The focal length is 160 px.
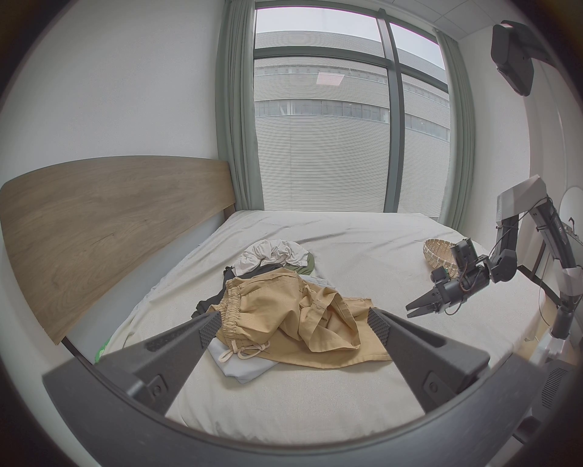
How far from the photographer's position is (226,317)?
0.288 m

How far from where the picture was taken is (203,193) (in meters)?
0.906

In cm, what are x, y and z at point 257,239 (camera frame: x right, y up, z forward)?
(-17.8, -3.1, 84.4)

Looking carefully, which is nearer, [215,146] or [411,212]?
[215,146]

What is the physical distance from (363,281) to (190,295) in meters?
0.604

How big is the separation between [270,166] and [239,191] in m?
0.371

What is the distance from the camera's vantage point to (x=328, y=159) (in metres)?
1.402

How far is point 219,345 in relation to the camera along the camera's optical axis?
0.259 metres

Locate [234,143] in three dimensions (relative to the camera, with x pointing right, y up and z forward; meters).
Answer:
(-0.480, 0.775, 1.190)

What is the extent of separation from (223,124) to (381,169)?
1.588 metres

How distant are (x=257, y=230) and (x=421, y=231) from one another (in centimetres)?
117.9

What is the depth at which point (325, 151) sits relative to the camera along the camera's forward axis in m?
1.378

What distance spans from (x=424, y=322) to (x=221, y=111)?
1.820m

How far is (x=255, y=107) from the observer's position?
122.3 cm

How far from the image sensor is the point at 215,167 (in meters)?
1.059

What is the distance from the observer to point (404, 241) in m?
0.800

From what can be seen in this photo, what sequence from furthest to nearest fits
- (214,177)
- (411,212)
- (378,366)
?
1. (411,212)
2. (214,177)
3. (378,366)

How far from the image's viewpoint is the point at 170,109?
569 millimetres

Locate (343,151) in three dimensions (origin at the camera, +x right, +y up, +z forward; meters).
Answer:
(0.510, 0.790, 1.376)

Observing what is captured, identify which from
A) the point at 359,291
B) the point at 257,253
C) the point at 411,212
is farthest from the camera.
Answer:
the point at 411,212

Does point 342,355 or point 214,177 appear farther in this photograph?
point 214,177

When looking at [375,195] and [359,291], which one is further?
[375,195]

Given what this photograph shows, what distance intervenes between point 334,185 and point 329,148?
366mm
